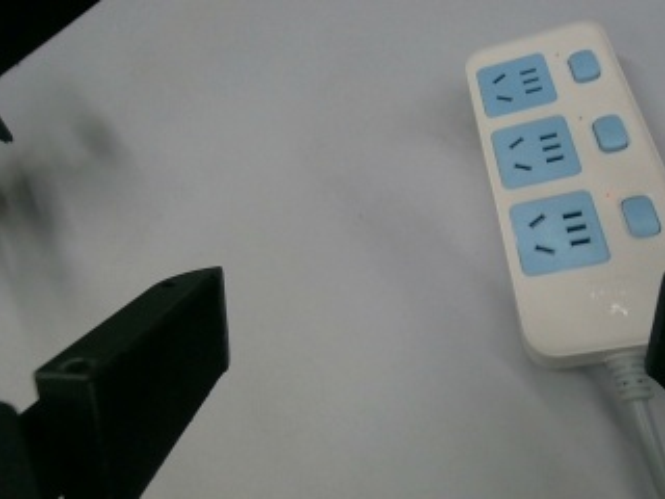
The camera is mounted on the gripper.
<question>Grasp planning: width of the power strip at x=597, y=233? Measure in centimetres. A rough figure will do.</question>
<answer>about 7 cm</answer>
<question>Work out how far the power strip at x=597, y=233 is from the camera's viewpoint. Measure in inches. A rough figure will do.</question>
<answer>about 7 in</answer>
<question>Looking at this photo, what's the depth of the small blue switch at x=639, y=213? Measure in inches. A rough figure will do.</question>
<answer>about 7 in</answer>
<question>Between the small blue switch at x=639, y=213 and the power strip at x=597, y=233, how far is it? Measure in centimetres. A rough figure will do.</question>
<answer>about 2 cm</answer>
